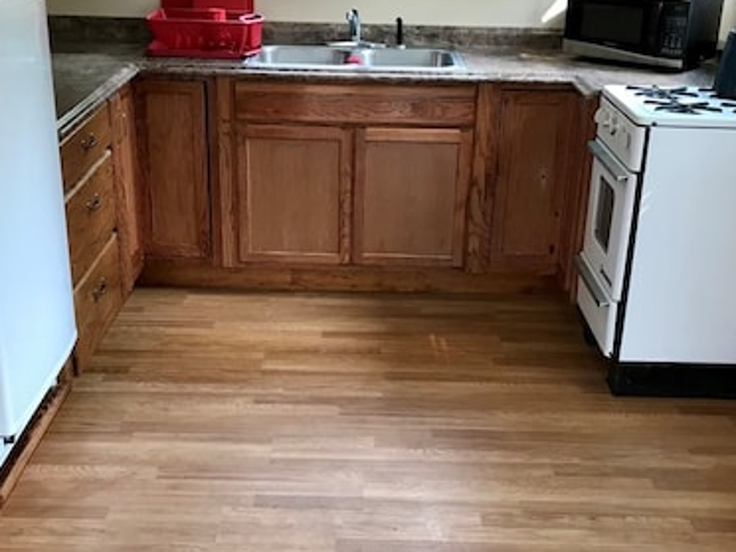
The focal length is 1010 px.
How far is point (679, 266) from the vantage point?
3.08m

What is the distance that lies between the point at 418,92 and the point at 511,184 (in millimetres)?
497

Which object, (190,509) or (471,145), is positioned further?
(471,145)

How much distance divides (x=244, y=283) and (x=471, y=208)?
0.95 metres

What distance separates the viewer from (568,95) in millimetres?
3739

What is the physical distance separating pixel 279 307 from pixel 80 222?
100cm

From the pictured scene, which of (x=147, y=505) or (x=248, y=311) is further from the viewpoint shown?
(x=248, y=311)

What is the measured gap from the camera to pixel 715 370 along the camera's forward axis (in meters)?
3.22

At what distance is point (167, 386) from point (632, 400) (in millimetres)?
1489

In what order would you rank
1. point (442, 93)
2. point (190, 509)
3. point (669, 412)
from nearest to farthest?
1. point (190, 509)
2. point (669, 412)
3. point (442, 93)

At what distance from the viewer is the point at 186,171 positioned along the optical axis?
12.6ft

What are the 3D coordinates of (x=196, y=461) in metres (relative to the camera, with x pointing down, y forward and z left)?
(0.52, 2.80, 0.48)

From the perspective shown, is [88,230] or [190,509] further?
[88,230]

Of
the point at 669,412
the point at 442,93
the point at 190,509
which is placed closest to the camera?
the point at 190,509

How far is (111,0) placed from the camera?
4222mm

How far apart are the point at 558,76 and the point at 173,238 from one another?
157cm

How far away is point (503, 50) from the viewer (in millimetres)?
4233

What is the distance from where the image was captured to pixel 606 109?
3.35 metres

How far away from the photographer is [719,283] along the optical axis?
122 inches

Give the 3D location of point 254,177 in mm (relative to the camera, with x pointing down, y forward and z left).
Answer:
(-373, 3845, 431)

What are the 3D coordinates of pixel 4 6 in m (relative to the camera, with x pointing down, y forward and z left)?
(-0.62, 2.38, 0.84)

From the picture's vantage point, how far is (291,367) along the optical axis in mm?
3391

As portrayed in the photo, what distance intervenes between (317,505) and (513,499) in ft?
1.71
